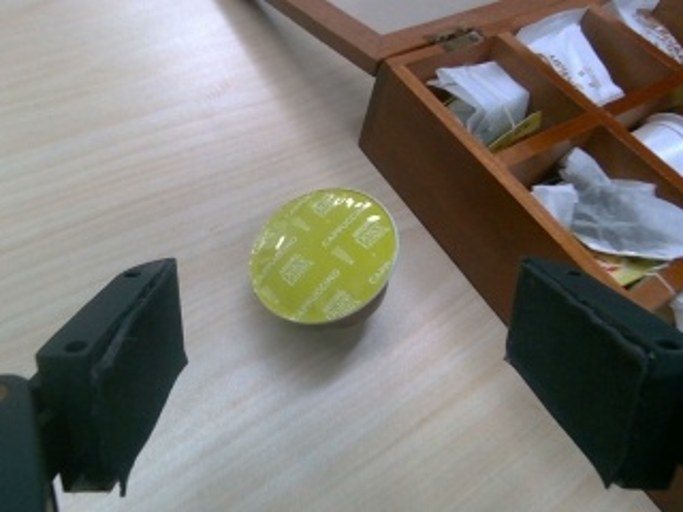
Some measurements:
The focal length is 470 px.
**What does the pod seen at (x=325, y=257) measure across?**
around 5.2 cm

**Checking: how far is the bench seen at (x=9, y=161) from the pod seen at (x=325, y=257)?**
around 15.3 cm

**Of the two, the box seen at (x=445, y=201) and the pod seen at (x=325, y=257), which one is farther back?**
the box

